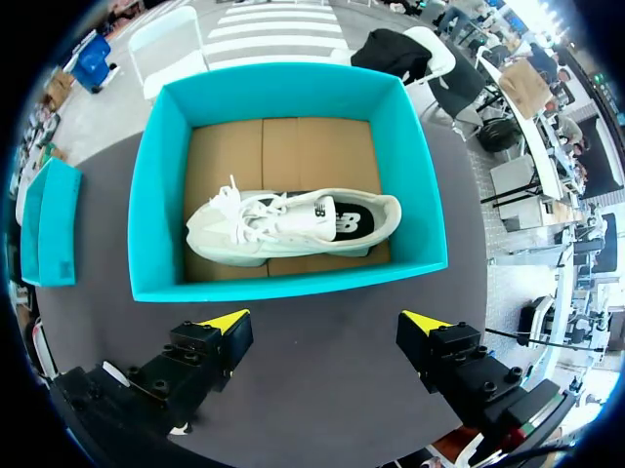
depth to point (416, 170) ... 25.7 cm
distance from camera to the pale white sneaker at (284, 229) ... 22.6 cm
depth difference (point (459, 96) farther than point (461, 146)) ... 30.6 cm
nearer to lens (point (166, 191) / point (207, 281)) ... point (166, 191)
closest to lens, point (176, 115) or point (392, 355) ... point (176, 115)
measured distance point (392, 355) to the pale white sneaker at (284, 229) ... 31.7 cm
